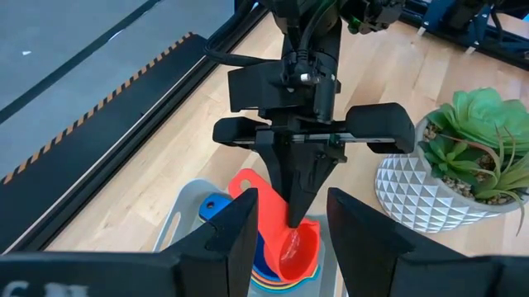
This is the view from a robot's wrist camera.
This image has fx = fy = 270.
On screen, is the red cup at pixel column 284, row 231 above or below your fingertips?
Below.
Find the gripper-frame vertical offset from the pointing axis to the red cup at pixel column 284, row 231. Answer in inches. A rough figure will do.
4 inches down.
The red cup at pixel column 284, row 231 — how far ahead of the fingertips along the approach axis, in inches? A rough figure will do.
4 inches forward.
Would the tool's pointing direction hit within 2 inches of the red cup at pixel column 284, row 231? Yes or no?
no
